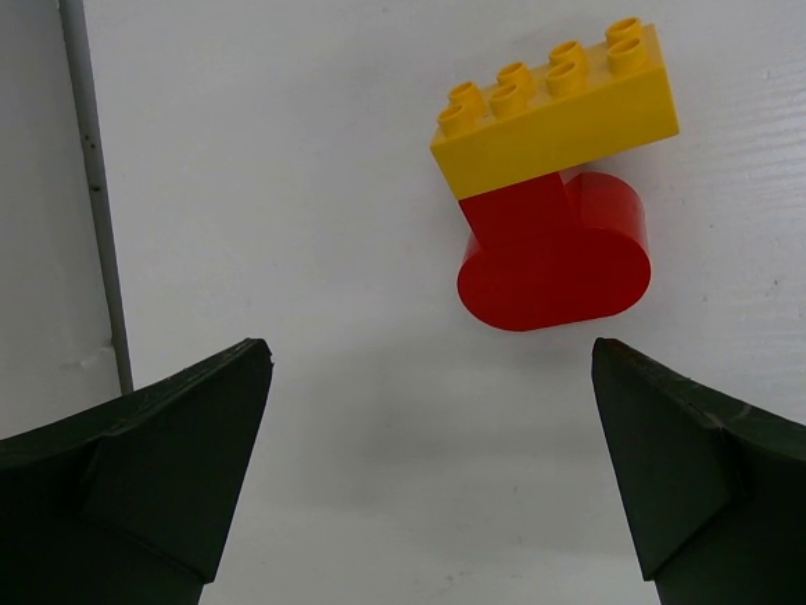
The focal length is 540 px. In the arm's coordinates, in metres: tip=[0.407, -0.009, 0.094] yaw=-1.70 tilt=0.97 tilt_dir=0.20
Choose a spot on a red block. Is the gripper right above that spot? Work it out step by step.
Red block: at (575, 265)
Going straight down, the gripper lands at: (515, 331)
Gap right in the picture ≈ 0.032 m
Gap up in the picture ≈ 0.023 m
Picture right, in the arm's axes = (cos(yaw), sin(yaw)) = (cos(-1.70), sin(-1.70)) = (-0.129, -0.992)
Picture up, in the arm's axes = (-sin(yaw), cos(yaw)) = (0.992, -0.129)
Move = gap right × picture right + gap up × picture up = 0.032 × (-0.129, -0.992) + 0.023 × (0.992, -0.129) = (0.019, -0.035) m
New position = tip + move = (0.407, -0.009) + (0.019, -0.035) = (0.426, -0.044) m
Distance to move = √(0.019² + (-0.035)²) = 0.040 m
Lined up (within 0.02 m)? 0.040 ≥ 0.02, so no
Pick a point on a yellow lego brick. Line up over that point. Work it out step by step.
Yellow lego brick: at (599, 101)
Going straight down, the gripper lands at: (515, 331)
Gap right in the picture ≈ 0.046 m
Gap up in the picture ≈ 0.062 m
Picture right, in the arm's axes = (cos(yaw), sin(yaw)) = (cos(-1.70), sin(-1.70)) = (-0.129, -0.992)
Picture up, in the arm's axes = (-sin(yaw), cos(yaw)) = (0.992, -0.129)
Move = gap right × picture right + gap up × picture up = 0.046 × (-0.129, -0.992) + 0.062 × (0.992, -0.129) = (0.056, -0.054) m
New position = tip + move = (0.407, -0.009) + (0.056, -0.054) = (0.463, -0.063) m
Distance to move = √(0.056² + (-0.054)²) = 0.078 m
Lined up to begin with (within 0.02 m)? 0.078 ≥ 0.02, so no
